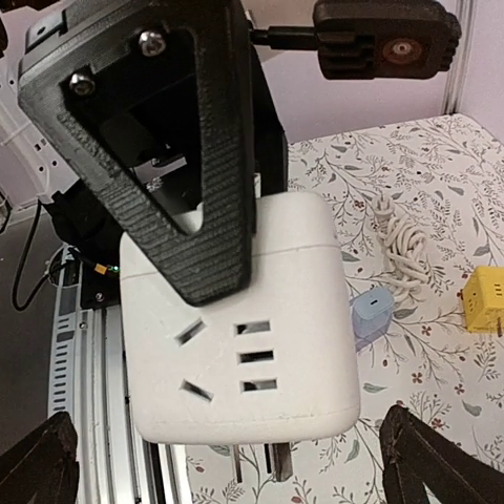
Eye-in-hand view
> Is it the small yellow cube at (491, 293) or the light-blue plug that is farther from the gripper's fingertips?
The small yellow cube.
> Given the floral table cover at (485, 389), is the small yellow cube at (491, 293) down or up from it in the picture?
Up.
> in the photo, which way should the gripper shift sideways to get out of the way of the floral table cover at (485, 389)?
Left.
